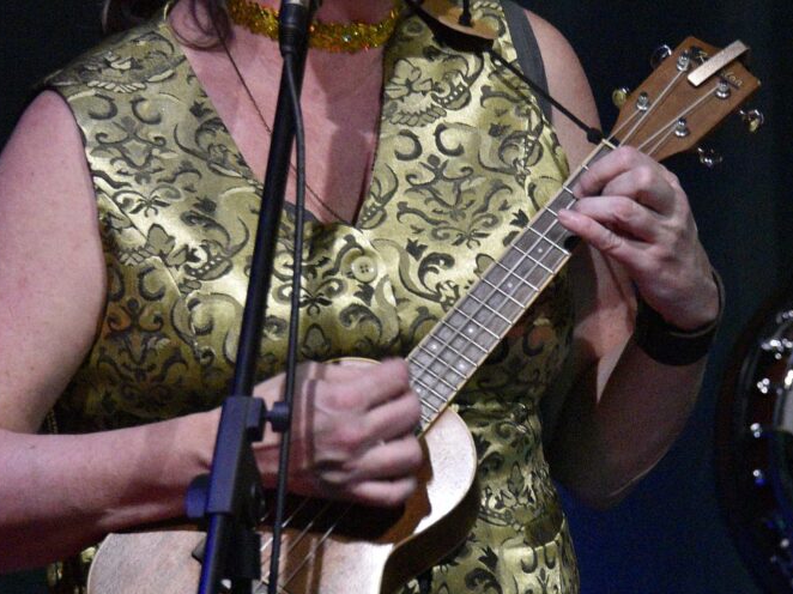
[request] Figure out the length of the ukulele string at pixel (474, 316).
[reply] around 0.44 m
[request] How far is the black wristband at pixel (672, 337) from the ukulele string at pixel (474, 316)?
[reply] About 0.16 m, straight-line.
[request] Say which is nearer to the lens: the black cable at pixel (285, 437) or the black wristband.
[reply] The black cable, I think.
